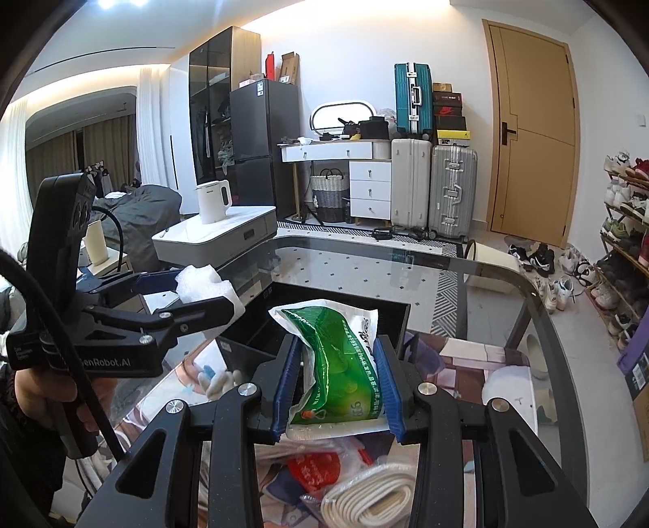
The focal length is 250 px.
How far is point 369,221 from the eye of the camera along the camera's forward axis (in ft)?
6.952

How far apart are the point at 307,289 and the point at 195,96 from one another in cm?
323.5

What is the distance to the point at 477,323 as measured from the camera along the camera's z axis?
34.2 centimetres

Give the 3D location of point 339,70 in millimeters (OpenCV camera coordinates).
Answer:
(22, -2032, 1767)

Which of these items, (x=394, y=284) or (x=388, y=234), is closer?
(x=394, y=284)

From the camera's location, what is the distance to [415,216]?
1.831 m

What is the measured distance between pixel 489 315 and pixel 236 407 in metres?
0.406

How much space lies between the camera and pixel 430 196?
1717mm

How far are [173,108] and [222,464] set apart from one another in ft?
12.398

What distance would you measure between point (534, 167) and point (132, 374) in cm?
258.6

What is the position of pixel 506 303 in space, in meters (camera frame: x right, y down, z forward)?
(0.314, 0.040, 0.385)

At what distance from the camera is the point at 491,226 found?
200.1 cm

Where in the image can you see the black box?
(344, 296)

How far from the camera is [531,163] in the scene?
4.996 ft

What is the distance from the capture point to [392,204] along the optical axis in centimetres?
186.3

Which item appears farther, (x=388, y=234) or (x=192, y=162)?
(x=192, y=162)

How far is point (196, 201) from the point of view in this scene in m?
2.734

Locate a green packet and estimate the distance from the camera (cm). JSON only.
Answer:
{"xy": [345, 366], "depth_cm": 10.9}

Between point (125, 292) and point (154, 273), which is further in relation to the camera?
point (154, 273)
